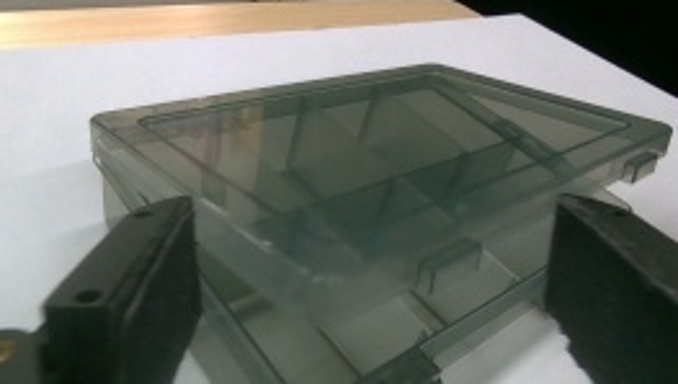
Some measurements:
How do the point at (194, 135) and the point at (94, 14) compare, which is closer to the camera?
point at (194, 135)
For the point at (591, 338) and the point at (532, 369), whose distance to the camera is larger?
point at (532, 369)
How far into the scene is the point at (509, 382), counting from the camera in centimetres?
21.1
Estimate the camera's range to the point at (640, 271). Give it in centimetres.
7.6
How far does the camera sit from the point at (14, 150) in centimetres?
24.3
